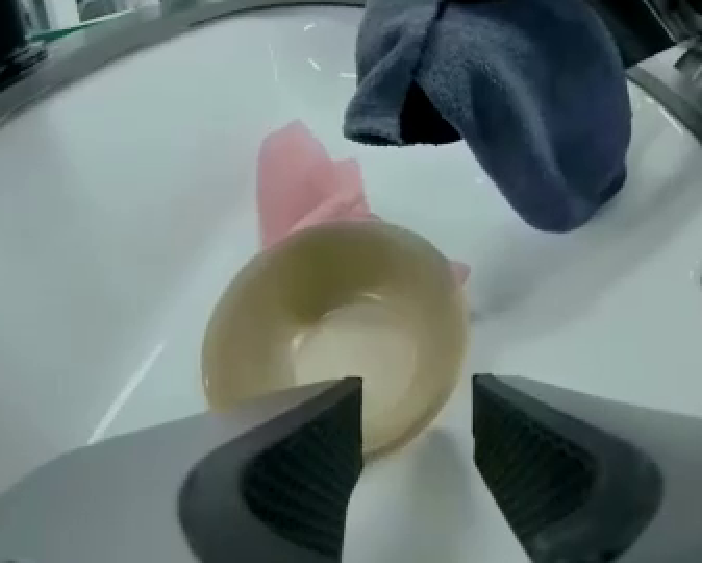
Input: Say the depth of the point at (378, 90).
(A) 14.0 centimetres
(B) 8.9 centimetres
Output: (B)
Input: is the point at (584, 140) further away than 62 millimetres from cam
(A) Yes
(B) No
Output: (A)
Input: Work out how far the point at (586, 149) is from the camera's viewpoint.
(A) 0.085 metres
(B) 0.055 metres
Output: (A)
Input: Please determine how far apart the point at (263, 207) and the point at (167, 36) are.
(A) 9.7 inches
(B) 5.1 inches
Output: (B)
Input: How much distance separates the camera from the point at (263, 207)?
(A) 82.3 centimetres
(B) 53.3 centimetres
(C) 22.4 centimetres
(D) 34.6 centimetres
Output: (C)
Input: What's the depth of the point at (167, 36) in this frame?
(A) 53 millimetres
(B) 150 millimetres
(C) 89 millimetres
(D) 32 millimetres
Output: (B)
